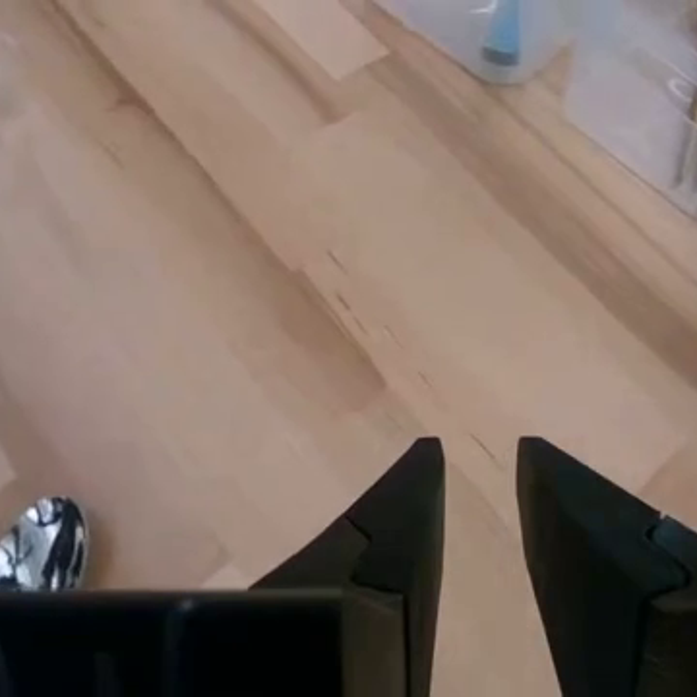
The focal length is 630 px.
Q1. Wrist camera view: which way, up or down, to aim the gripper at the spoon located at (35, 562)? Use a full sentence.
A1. To line up on the spoon located at (35, 562), the camera view shows the gripper should go down.

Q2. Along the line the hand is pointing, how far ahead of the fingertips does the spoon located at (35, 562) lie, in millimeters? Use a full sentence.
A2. Ignoring sideways offset, the spoon located at (35, 562) is ahead of the fingertips along the tool axis by 82 mm.

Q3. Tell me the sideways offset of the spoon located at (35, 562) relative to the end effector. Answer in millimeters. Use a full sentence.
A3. Centering the tool tip on the spoon located at (35, 562) calls for a sideways translation of 148 mm to the left.

